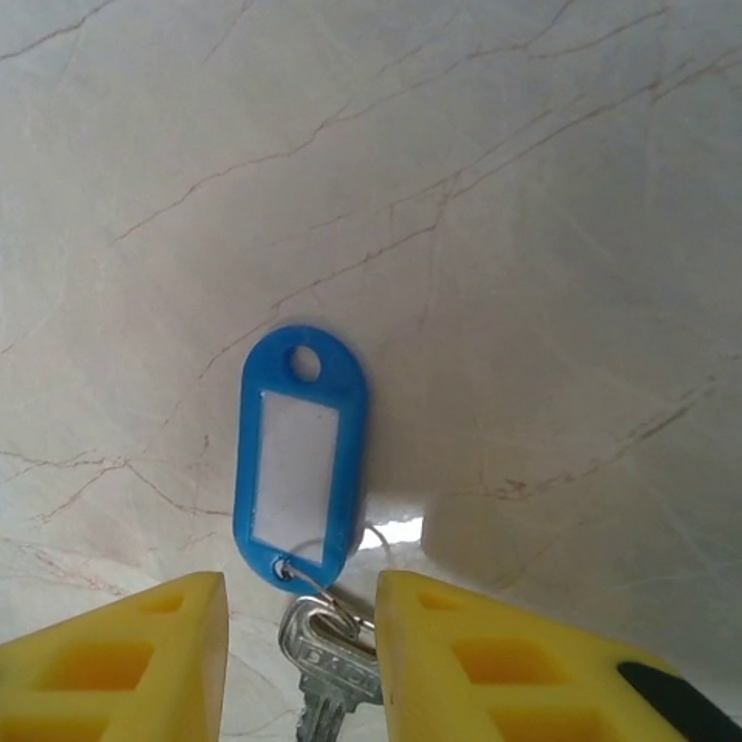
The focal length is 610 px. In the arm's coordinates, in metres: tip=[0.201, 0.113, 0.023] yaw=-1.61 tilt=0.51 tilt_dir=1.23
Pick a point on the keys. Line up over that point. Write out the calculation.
Keys: at (300, 461)
Where the gripper would land: (336, 555)
Offset right in the image ≈ -0.008 m
Offset up in the image ≈ 0.016 m
Image right, in the arm's axes = (cos(yaw), sin(yaw)) = (cos(-1.61), sin(-1.61)) = (-0.039, -0.999)
Image up, in the arm's axes = (-sin(yaw), cos(yaw)) = (0.999, -0.039)
Move = offset right × image right + offset up × image up = -0.008 × (-0.039, -0.999) + 0.016 × (0.999, -0.039) = (0.016, 0.007) m
New position = tip + move = (0.201, 0.113) + (0.016, 0.007) = (0.217, 0.120) m
Length of the move = √(0.016² + 0.007²) = 0.017 m
Lined up already (within 0.02 m)? 0.017 < 0.02, so yes
